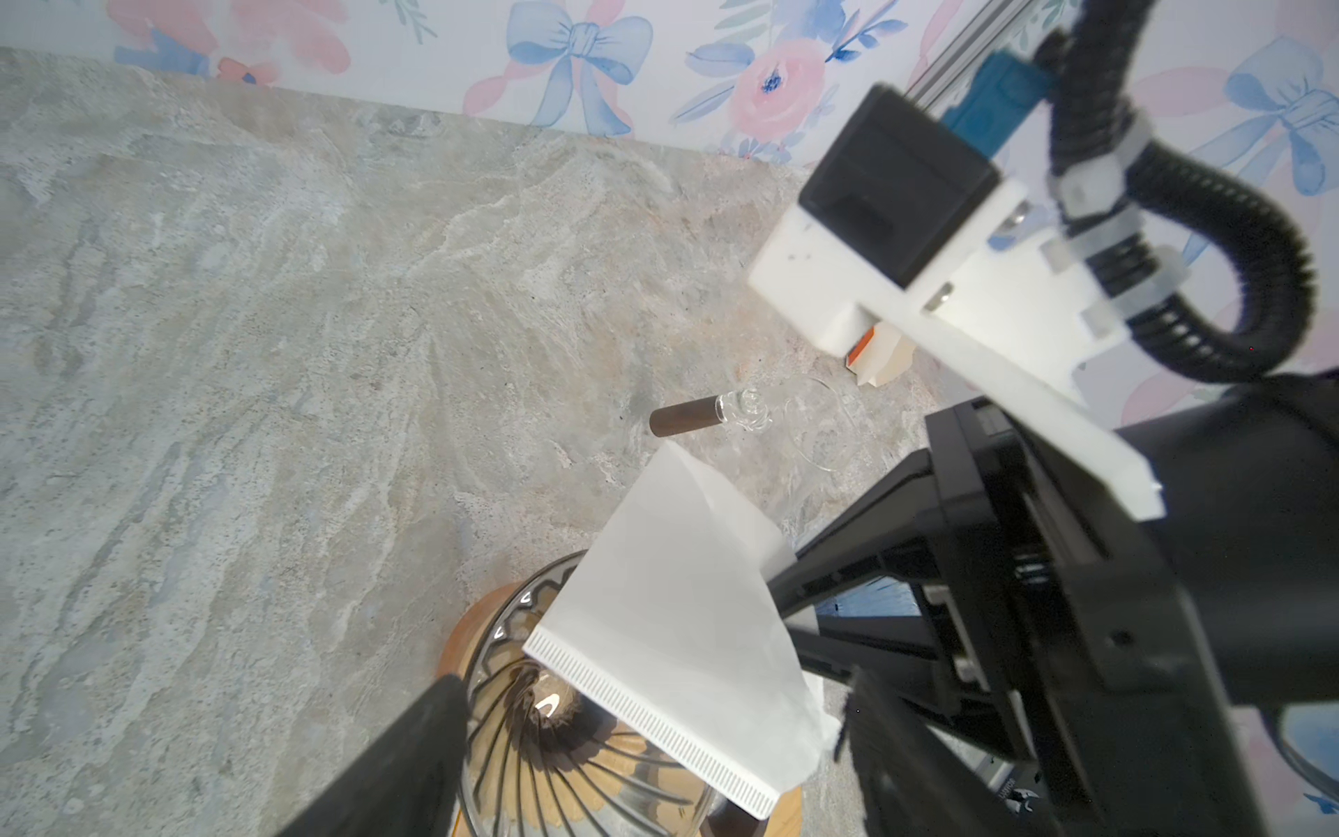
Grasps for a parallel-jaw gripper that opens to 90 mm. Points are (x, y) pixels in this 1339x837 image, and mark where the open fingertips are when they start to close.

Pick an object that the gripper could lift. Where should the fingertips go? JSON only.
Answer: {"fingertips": [[713, 386], [716, 439]]}

